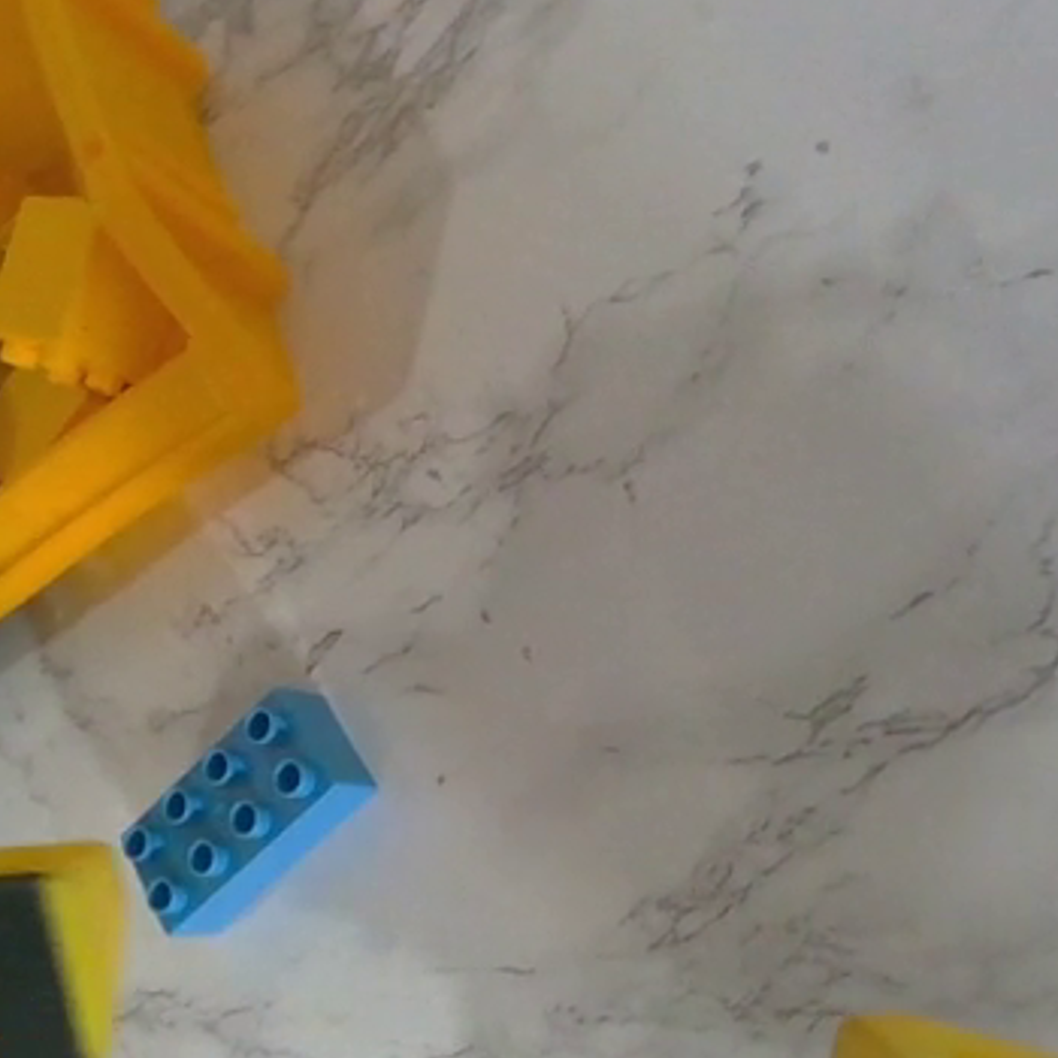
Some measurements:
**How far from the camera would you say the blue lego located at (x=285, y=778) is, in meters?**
0.286 m

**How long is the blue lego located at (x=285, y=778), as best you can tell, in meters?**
0.066 m

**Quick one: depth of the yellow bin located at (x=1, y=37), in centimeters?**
37.1 cm

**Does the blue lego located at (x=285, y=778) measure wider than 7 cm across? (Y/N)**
N

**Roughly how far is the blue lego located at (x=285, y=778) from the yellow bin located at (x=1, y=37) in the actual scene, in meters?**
0.256 m

